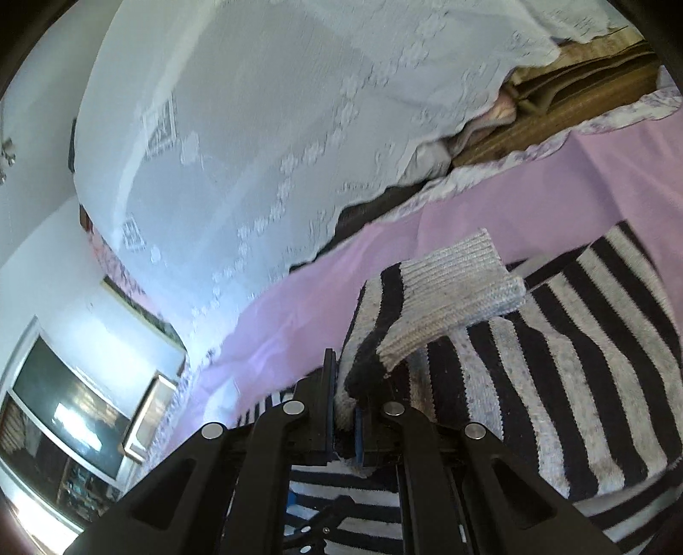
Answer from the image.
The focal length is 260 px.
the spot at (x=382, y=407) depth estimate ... 3.1 in
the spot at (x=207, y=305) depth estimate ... 33.8 in
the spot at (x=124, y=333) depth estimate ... 51.4 in
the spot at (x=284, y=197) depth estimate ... 22.7 in
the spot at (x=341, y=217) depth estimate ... 22.9 in
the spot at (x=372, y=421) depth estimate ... 2.9 in
